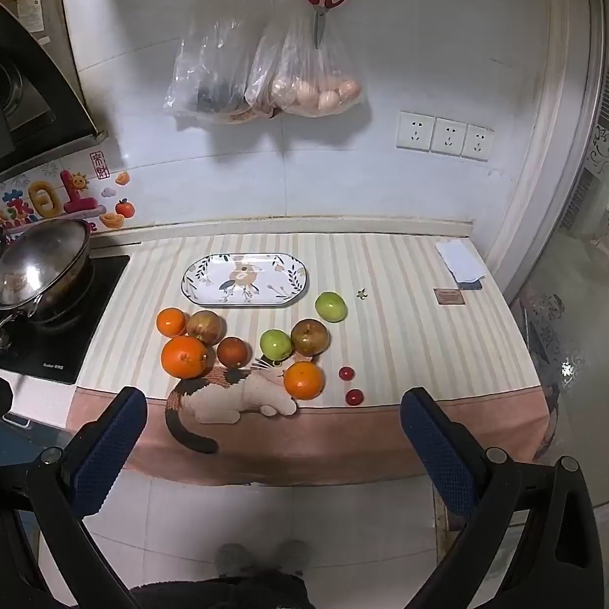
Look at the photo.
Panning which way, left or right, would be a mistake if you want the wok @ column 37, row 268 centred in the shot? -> Right
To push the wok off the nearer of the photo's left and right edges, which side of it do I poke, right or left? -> Right
